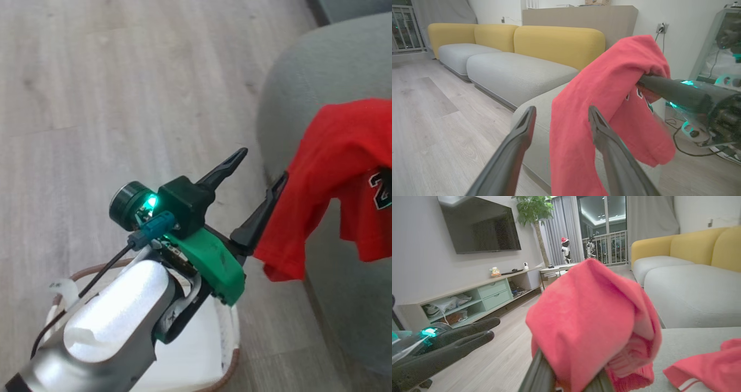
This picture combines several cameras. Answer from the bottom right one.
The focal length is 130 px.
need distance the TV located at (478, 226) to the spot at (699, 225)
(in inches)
126.3
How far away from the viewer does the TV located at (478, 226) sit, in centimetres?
182.7
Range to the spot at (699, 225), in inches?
78.2
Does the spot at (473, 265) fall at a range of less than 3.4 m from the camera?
yes
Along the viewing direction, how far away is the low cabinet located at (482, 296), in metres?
1.585
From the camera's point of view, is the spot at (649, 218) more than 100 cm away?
yes
